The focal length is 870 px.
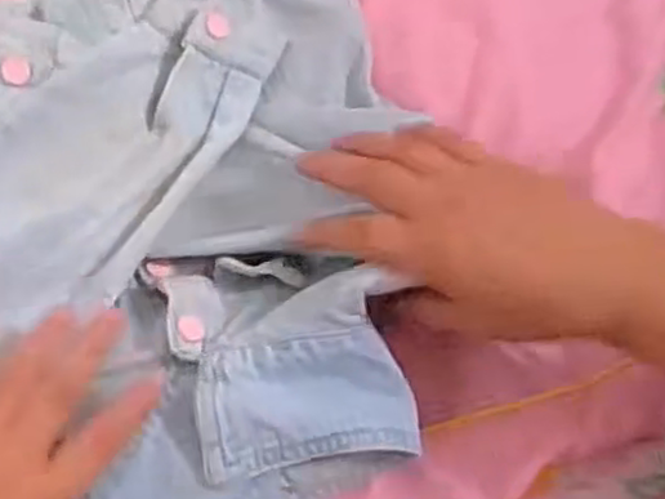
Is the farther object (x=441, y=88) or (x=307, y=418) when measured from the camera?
(x=441, y=88)

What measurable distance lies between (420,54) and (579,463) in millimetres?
245

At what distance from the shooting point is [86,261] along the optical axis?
43.7 centimetres

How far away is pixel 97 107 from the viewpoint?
45.8 cm

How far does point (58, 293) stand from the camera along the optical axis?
1.400 feet

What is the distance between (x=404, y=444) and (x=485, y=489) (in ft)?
0.156

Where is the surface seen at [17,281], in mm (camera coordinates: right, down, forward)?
(-157, 16, 423)

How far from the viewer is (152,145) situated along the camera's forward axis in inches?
18.27

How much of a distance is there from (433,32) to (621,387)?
228 millimetres

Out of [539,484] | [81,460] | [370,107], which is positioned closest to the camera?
[81,460]

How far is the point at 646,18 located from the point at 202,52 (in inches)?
10.58

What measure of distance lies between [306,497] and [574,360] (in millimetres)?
154

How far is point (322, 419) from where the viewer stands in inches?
15.86

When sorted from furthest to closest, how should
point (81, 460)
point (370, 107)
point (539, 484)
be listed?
point (370, 107) > point (539, 484) > point (81, 460)

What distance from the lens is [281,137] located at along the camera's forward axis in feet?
1.616

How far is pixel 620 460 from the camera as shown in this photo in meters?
0.426

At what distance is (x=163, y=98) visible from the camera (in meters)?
0.472

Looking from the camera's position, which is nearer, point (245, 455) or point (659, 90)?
point (245, 455)

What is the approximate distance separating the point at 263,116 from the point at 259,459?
0.198 meters

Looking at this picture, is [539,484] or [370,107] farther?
[370,107]

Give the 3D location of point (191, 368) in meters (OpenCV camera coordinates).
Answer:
(-0.069, 0.058, 0.421)

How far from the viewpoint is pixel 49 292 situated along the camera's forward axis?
1.397 ft

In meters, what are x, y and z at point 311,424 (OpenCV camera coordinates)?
(-0.010, 0.080, 0.400)
